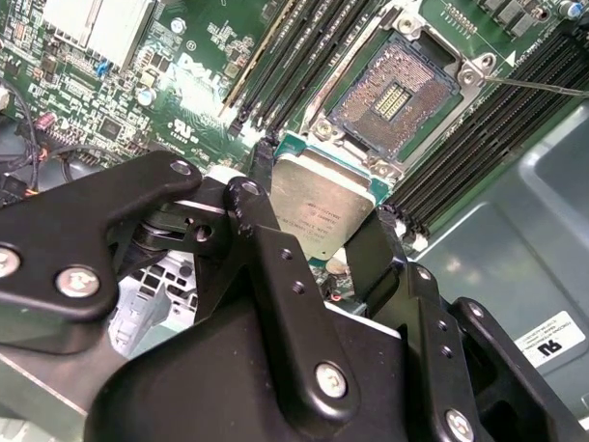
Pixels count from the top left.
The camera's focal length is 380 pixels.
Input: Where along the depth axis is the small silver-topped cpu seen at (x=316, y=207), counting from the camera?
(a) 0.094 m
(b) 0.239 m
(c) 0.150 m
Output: c
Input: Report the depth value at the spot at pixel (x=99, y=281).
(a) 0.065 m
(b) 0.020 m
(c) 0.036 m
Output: a
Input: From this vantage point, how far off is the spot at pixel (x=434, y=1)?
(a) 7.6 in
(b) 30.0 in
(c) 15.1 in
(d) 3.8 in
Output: a
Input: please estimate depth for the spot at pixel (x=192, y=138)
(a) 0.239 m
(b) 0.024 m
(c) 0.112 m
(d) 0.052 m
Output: a
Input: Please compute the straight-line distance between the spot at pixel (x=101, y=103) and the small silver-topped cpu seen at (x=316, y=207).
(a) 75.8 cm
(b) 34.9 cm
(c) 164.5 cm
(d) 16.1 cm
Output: d
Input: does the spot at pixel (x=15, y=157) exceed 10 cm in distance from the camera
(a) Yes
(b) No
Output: a
